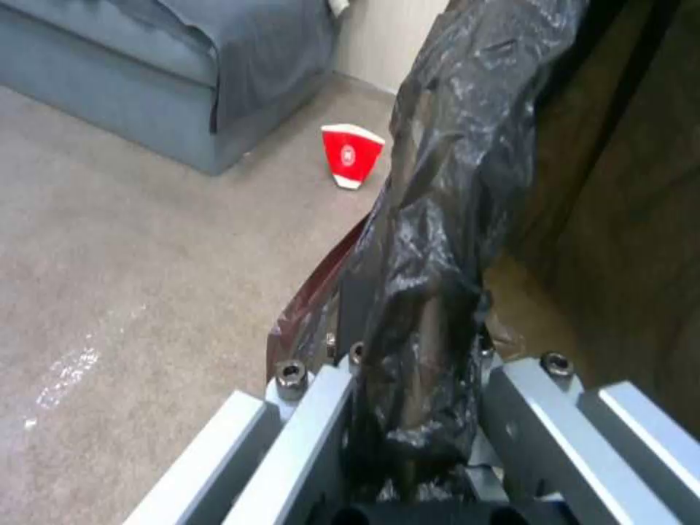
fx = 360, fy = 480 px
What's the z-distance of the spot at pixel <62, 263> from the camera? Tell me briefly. It's about 598 mm away.
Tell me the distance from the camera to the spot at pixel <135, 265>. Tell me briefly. Approximately 625 mm.
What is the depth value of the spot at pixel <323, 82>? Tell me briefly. Roughly 1240 mm.
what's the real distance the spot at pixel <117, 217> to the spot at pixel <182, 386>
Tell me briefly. Somewhere around 347 mm.
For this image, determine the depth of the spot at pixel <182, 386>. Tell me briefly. Around 502 mm.
